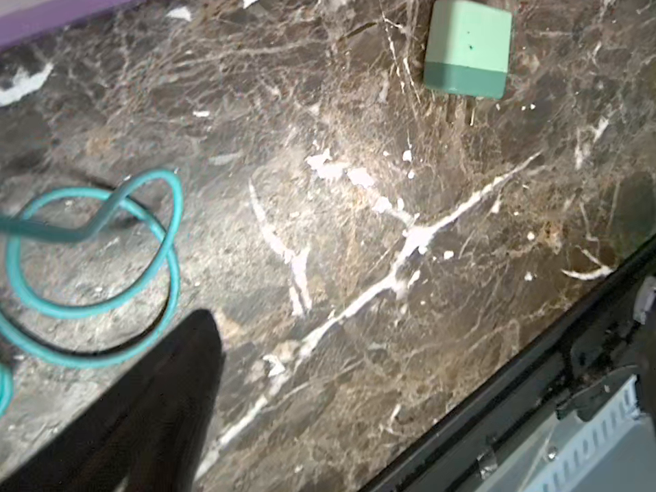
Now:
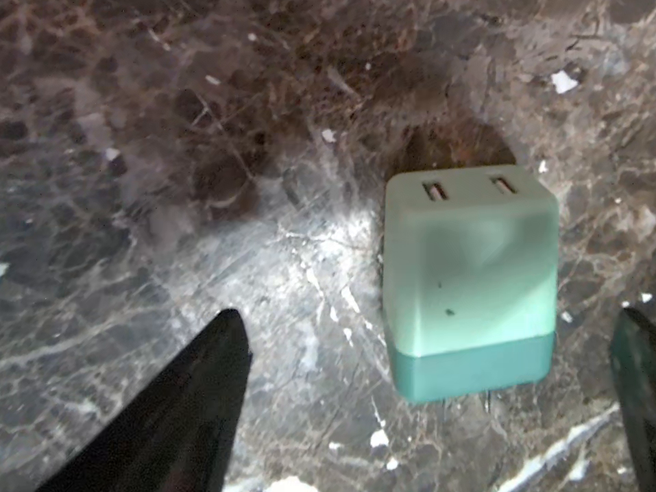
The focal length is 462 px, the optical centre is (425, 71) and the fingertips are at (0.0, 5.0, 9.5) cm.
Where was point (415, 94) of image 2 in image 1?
out of view
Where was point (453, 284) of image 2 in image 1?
[473, 34]
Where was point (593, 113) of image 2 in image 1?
out of view
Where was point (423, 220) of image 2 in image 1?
[463, 2]
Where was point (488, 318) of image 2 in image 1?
[483, 57]
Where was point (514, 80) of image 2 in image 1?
out of view
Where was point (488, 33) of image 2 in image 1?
out of view
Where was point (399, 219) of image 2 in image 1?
[451, 3]
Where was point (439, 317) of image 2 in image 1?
[466, 48]
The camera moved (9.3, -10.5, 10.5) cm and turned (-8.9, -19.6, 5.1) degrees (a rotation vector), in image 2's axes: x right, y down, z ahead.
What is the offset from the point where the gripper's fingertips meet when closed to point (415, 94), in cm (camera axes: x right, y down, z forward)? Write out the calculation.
Match in image 1: out of view, so can't triangulate
Estimated depth ~ 12.4 cm
Right of the camera = (x - centre x) * depth / focal length = (415 - 425) * 12.4 / 462 = -0.3 cm
Down from the camera = (y - centre y) * depth / focal length = (94 - 71) * 12.4 / 462 = 0.6 cm
Offset = (right, down, depth) - fingertips = (-0.3, 0.6, 12.4) - (0.0, 5.0, 9.5) = (-0.3, -4.4, 2.9) cm
Would the fingertips close on that exact spot? no
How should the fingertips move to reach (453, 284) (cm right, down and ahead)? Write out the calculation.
Match in image 1: (473, 34)
Lens distortion: small
Without the rotation = (473, 34) rotated by (8.9, 19.6, -5.1) degrees = (642, -61)
Shift in y = -61 - 284 = -345 px
Pixels from centre = -61 - 71 = -132 px
Depth = (focal length * move down - pixels from centre * move ahead) / shift = (462 * (-10.5) - (-132) * 10.5) / (-345) = (-4851 - (-1386)) / (-345) = -3465 / (-345) = 10.0 cm
Right of the camera ~ 0.6 cm
Down from the camera ~ 4.3 cm
Offset = (right, down, depth) - fingertips = (0.6, 4.3, 10.0) - (0.0, 5.0, 9.5) = (0.6, -0.7, 0.5) cm
Would the fingertips close on that exact spot? maybe
